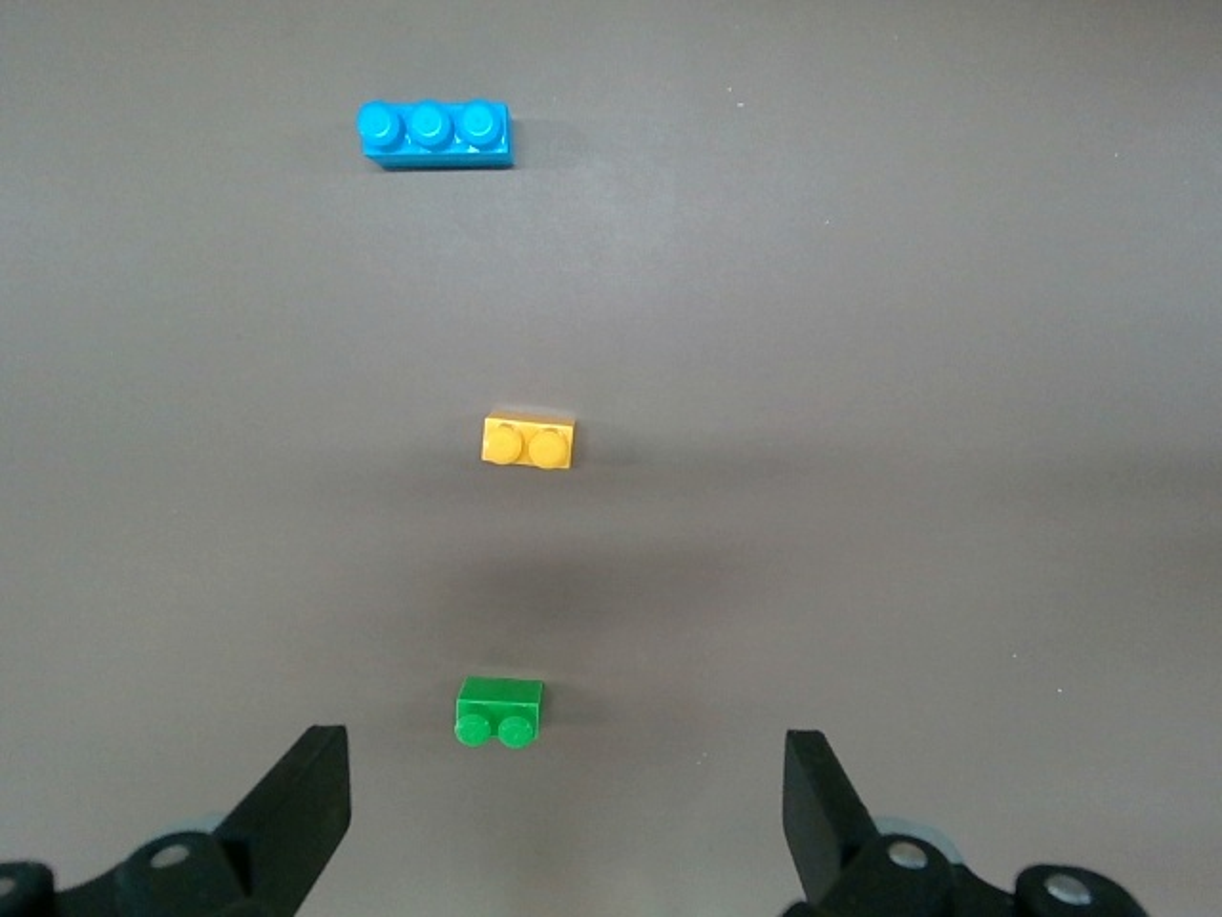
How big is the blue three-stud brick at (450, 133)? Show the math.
True span ≈ 9.5 cm
Edges: (359, 133), (510, 133)
Span in pixels = 510 - 359 = 151 px
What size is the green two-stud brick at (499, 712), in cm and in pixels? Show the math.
True span ≈ 6.2 cm
Edges: (458, 710), (540, 715)
Span in pixels = √((540 - 458)² + (715 - 710)²) = 82 px
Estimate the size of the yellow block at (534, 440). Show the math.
True span ≈ 6.1 cm
Edges: (484, 435), (572, 445)
Span in pixels = √((572 - 484)² + (445 - 435)²) = 89 px
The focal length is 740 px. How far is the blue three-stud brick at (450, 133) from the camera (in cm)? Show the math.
Depth = focal length · true span / span in pixels = 740 · 9.5 / 151 = 46.6 cm
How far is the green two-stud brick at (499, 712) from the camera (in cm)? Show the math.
Depth = focal length · true span / span in pixels = 740 · 6.2 / 82 = 56.0 cm
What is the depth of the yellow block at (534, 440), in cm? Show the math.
Depth = focal length · true span / span in pixels = 740 · 6.1 / 89 = 50.7 cm
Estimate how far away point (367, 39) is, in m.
0.497
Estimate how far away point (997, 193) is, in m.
0.531
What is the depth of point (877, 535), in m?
0.582
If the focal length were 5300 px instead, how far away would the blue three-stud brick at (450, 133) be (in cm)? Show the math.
Depth = focal length · true span / span in pixels = 5300 · 9.5 / 151 = 333.4 cm
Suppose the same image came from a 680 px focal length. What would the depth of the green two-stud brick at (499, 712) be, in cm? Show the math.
Depth = focal length · true span / span in pixels = 680 · 6.2 / 82 = 51.4 cm
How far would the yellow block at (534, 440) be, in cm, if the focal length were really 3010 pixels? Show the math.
Depth = focal length · true span / span in pixels = 3010 · 6.1 / 89 = 206.3 cm
